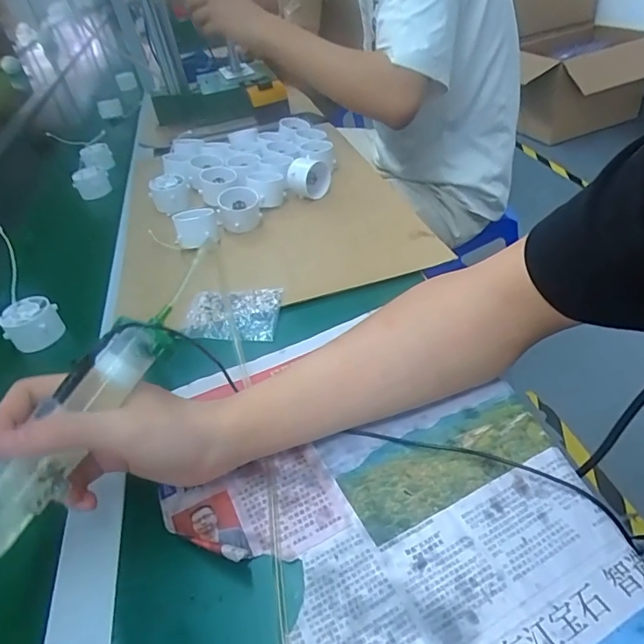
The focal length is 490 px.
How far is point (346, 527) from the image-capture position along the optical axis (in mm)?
313

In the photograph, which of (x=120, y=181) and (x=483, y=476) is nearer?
(x=483, y=476)

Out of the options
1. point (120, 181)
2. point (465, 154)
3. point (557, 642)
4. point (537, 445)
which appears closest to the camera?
point (557, 642)

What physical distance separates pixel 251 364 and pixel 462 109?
0.744 meters

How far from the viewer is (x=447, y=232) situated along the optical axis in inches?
40.72

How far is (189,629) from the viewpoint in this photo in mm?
277

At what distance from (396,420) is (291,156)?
466 millimetres

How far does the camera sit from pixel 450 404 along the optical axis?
0.380 meters

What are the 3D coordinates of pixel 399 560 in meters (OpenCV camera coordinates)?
(0.046, 0.142, 0.293)

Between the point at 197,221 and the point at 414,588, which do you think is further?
the point at 197,221

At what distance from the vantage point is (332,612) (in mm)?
276

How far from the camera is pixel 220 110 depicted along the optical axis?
38.56 inches

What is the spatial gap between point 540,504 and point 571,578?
0.046 metres

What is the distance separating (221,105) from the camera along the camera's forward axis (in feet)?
3.184

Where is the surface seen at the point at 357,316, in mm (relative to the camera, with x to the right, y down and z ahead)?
(34, -6, 473)

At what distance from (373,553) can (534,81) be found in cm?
224.3

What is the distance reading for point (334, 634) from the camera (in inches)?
10.50

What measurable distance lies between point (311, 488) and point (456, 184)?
0.828 m

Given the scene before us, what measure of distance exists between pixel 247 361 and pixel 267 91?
678mm

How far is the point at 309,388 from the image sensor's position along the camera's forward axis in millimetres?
336

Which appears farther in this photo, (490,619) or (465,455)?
(465,455)

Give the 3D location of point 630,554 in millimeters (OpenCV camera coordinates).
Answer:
(177, 133, 281)

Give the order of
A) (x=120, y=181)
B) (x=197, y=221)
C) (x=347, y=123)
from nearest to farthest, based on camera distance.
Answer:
(x=197, y=221), (x=120, y=181), (x=347, y=123)
